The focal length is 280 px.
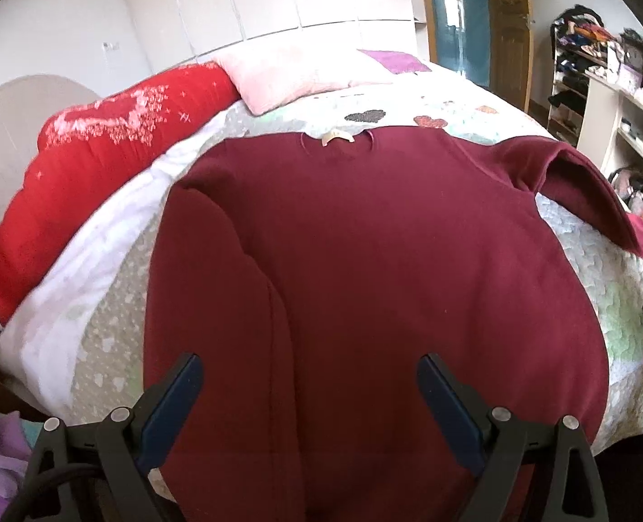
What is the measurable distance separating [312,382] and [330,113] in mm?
500

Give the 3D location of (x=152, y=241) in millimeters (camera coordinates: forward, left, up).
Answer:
(298, 209, 26)

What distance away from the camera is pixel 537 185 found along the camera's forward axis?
229 millimetres

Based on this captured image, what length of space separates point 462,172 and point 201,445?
0.347 metres

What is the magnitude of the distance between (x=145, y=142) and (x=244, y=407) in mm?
559

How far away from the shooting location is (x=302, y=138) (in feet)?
1.214

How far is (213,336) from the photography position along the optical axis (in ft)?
0.547

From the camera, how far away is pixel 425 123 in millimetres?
410

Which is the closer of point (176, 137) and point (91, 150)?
point (91, 150)

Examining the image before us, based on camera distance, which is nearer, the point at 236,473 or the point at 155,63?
the point at 236,473

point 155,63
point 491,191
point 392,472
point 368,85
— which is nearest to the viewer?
point 392,472

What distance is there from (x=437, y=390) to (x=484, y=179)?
0.265m

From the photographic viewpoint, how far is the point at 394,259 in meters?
0.214

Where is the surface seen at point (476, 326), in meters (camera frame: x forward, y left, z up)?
(0.166, -0.107, -0.044)

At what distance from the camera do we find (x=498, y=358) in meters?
0.147

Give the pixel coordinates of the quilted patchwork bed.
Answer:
(582, 243)

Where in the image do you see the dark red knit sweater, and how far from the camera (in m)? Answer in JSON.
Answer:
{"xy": [374, 262], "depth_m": 0.214}

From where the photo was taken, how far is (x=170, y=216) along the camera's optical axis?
21.7 cm

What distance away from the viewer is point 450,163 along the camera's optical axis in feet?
0.956
